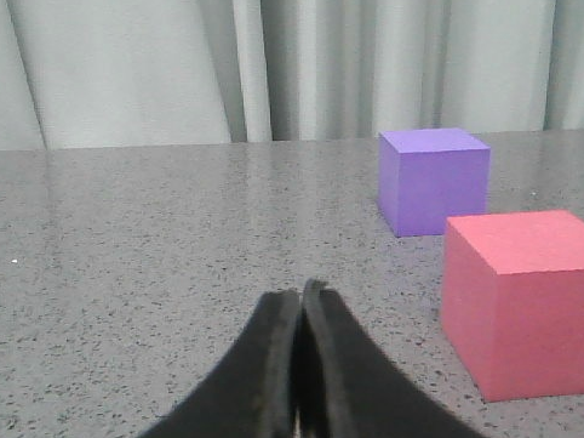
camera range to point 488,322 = 24 cm
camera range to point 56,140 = 65 cm
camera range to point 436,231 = 40 cm
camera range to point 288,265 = 37 cm
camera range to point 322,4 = 62 cm
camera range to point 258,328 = 10 cm
